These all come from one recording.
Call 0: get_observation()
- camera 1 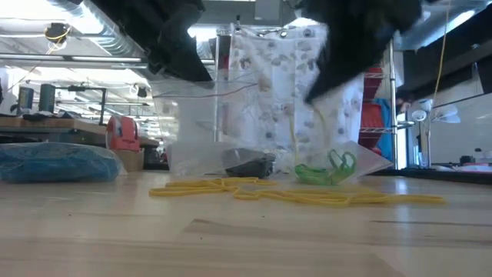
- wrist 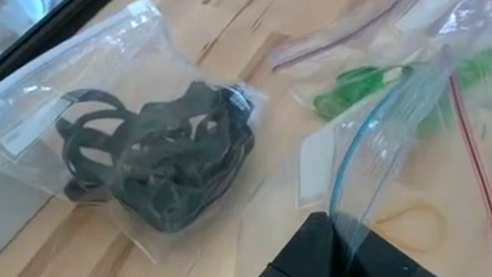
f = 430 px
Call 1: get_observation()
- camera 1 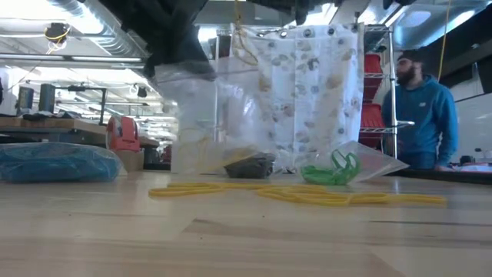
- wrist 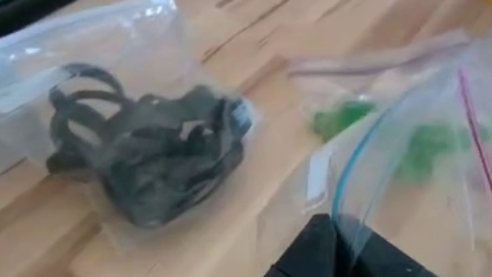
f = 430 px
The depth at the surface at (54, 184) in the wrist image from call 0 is 10.4 inches.
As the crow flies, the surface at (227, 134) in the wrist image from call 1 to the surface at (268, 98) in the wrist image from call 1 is 3.6 inches.
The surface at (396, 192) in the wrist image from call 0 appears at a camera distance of 10.4 inches.
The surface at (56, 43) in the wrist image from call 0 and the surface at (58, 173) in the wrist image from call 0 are 8.0 inches apart.
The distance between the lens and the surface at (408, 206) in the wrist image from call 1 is 11.7 inches.
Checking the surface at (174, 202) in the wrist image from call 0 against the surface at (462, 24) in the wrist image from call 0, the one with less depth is the surface at (174, 202) in the wrist image from call 0.
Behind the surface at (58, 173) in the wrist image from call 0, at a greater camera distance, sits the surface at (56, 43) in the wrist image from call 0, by 6.3 inches.
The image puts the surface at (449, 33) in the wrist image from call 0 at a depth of 13.5 inches.
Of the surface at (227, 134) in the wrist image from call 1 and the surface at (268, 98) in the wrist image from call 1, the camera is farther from the surface at (268, 98) in the wrist image from call 1.
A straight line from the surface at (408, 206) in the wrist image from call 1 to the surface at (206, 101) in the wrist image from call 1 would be 6.3 inches long.
